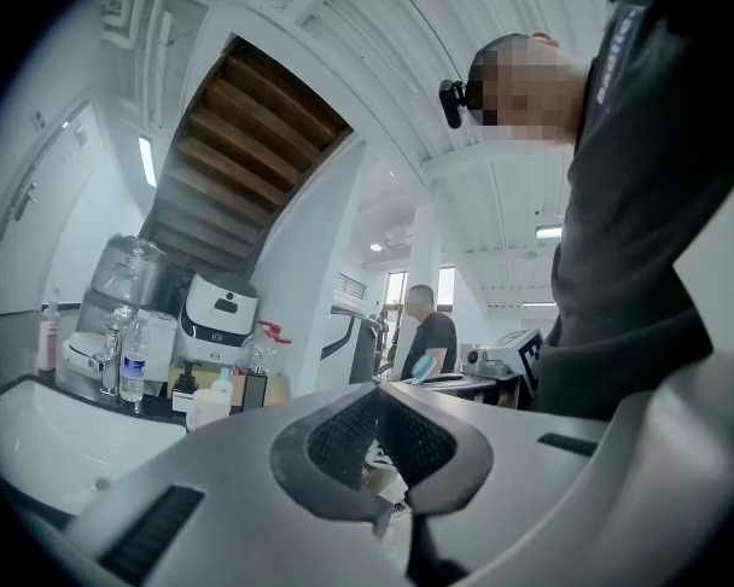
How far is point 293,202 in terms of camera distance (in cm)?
193.3

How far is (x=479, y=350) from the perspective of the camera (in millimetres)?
217

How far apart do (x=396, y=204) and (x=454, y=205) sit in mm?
1111

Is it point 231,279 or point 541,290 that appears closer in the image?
point 231,279

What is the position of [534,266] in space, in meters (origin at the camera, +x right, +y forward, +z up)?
(3.061, 2.602, 0.495)

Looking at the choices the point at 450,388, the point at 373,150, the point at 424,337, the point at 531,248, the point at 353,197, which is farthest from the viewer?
the point at 531,248

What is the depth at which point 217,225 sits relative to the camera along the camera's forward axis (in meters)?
1.530

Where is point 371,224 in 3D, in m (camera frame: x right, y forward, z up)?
(0.082, 3.590, 1.427)

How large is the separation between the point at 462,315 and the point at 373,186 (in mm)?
4961

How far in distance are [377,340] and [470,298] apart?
5.216 meters

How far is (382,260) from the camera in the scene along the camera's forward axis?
196.35 inches

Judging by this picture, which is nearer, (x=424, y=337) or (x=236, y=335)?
(x=424, y=337)

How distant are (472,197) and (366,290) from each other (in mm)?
4168

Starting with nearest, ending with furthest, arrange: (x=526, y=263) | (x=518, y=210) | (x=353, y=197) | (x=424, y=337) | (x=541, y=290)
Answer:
(x=424, y=337) → (x=353, y=197) → (x=518, y=210) → (x=526, y=263) → (x=541, y=290)

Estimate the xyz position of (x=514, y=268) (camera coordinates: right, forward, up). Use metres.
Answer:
(2.832, 2.891, 0.472)

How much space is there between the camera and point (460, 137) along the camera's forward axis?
1188 millimetres

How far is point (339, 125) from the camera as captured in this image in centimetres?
125.2

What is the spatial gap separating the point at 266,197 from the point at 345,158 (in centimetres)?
84.3

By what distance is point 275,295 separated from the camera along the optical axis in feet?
4.458

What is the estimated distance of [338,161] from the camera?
1552 millimetres

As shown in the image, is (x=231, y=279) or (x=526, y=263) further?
(x=526, y=263)

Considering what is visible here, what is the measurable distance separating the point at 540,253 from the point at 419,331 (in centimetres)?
265.3

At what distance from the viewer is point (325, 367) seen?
1.262 metres
